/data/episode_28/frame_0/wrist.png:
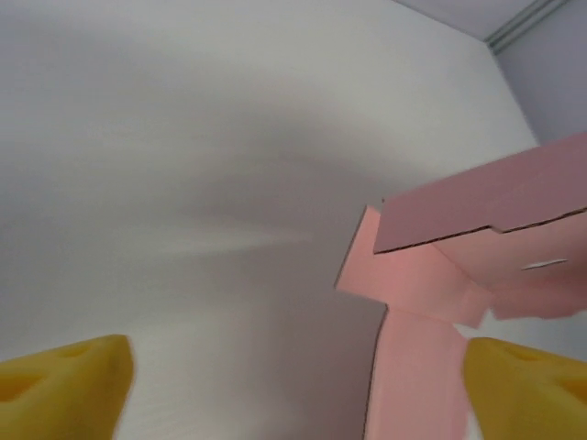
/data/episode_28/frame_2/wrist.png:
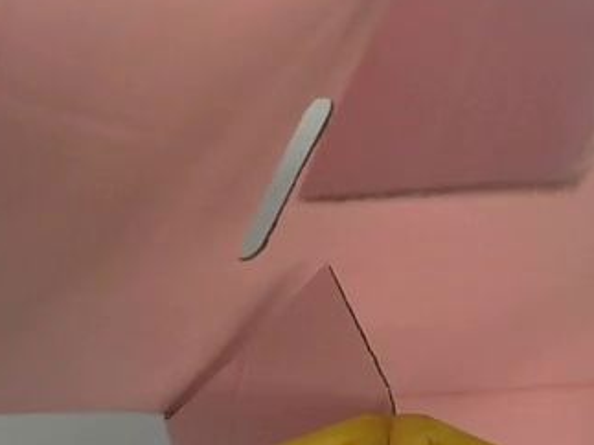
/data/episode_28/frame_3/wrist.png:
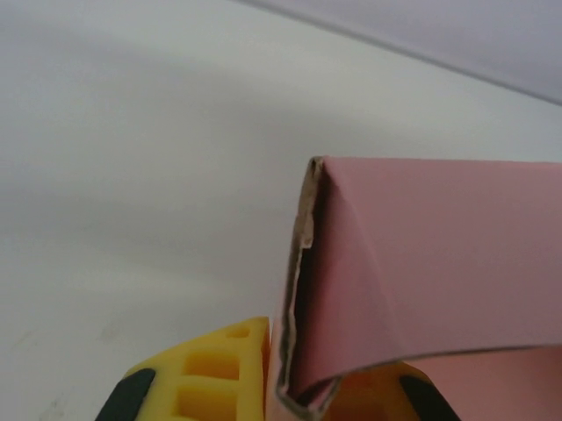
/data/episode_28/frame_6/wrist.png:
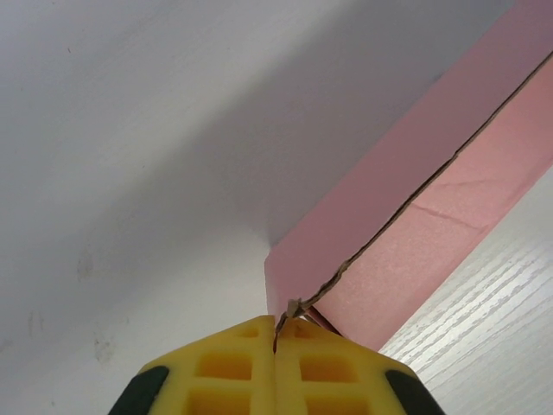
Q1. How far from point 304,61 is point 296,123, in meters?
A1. 0.040

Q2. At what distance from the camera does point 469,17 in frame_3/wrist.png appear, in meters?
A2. 0.453

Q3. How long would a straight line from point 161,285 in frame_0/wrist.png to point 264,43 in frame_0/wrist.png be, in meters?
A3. 0.238

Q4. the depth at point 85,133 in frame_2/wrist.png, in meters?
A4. 0.095

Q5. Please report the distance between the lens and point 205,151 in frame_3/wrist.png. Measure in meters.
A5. 0.303

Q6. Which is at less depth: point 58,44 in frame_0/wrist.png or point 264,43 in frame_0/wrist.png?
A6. point 58,44 in frame_0/wrist.png

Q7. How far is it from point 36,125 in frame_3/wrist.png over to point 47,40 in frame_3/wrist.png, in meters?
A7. 0.094

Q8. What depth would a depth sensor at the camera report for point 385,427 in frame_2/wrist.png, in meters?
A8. 0.086

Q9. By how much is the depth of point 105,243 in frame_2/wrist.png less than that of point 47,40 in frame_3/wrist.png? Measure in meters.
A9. 0.199

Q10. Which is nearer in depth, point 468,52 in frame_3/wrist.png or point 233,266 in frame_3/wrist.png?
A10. point 233,266 in frame_3/wrist.png

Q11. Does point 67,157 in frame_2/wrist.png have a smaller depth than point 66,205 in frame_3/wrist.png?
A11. yes

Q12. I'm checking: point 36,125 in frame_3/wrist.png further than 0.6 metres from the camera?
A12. no

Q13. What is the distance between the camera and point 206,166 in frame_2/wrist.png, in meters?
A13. 0.106

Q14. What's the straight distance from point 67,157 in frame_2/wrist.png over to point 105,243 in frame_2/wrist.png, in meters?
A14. 0.016

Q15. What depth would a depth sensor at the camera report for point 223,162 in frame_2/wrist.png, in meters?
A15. 0.107

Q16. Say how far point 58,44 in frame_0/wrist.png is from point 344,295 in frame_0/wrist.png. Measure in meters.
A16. 0.251

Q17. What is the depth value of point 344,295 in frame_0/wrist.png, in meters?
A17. 0.267

